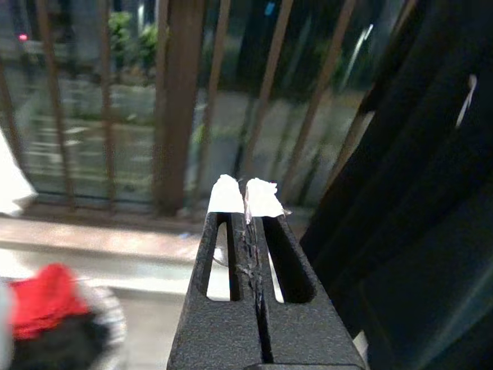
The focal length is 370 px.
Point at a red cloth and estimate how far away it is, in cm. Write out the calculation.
Pixel: (48, 301)
Edge pixels: (30, 279), (53, 327)
Apparent size = √((53 − 30)² + (327 − 279)²) = 53 px
True size ≈ 12.5 cm
Depth = focal length × true size / apparent size = 370 × 12.5 / 53 = 87.3 cm
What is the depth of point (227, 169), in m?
1.03
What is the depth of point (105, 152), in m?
1.01
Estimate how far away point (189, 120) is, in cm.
91.8
